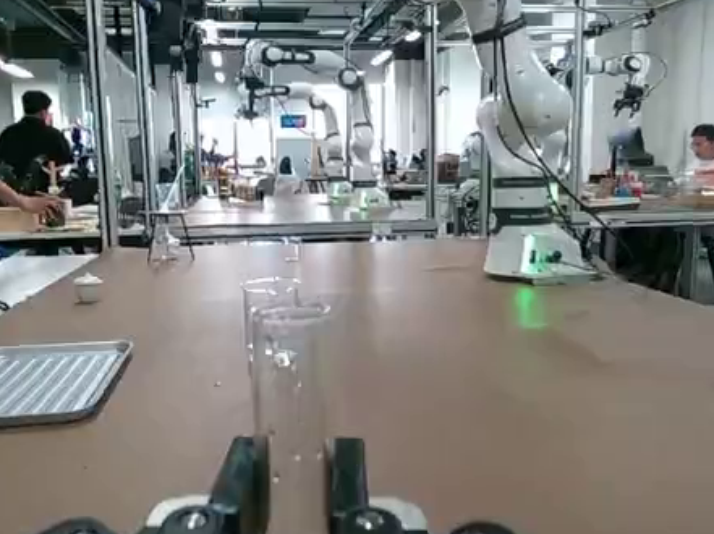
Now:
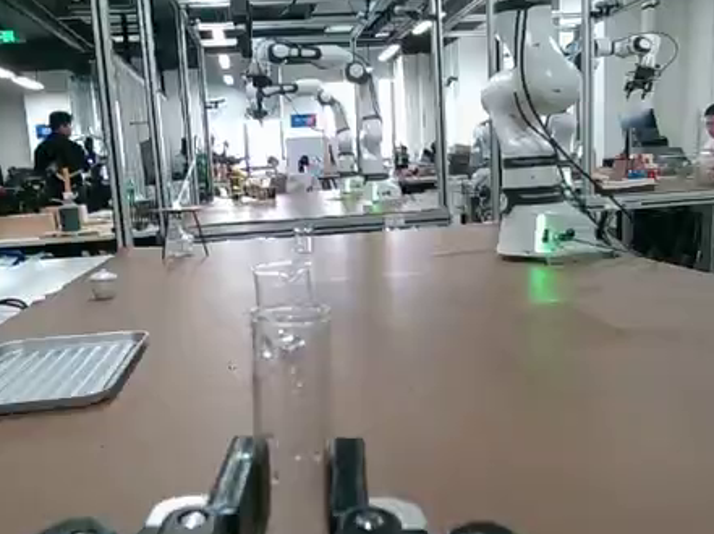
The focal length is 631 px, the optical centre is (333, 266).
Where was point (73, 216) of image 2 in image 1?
[58, 210]
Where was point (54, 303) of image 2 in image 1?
[36, 306]
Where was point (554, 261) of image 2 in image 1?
[540, 282]
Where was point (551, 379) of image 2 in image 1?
[536, 411]
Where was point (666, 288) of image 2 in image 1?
[650, 317]
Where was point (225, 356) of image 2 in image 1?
[211, 373]
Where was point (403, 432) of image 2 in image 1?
[389, 464]
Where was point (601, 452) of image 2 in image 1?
[585, 493]
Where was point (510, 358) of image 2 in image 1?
[496, 387]
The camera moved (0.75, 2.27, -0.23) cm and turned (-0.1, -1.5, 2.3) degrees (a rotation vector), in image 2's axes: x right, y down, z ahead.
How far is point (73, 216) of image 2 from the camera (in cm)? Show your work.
Same point in image 1: (58, 210)
Lens distortion: small
Without the rotation = (58, 210) rotated by (0.1, 1.5, -2.3) degrees = (75, 220)
Disparity in y = 220 - 216 = 4 px, too small to triangulate
Depth ≈ 270.9 cm
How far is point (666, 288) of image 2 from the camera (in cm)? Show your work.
Same point in image 1: (650, 317)
Lens distortion: small
Without the rotation = (650, 317) rotated by (0.1, 1.5, -2.3) degrees = (673, 303)
Disparity in y = 303 - 288 = 15 px
Pixels from centre = 303 - 266 = 37 px
Depth = (focal length × move down - pixels from centre × move ahead) / disparity = (631 × 2.27 - 37 × (-0.23)) / 15 = (1432.37 - (-8.51)) / 15 = 1440.88 / 15 = 96.1 cm
